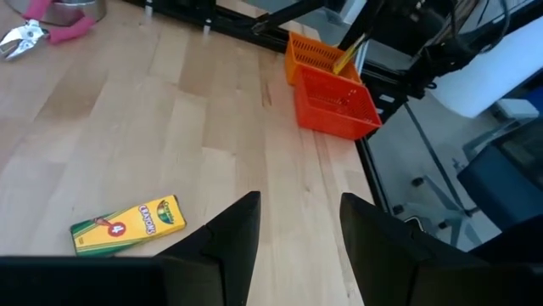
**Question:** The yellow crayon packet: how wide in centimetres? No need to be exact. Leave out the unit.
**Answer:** 4

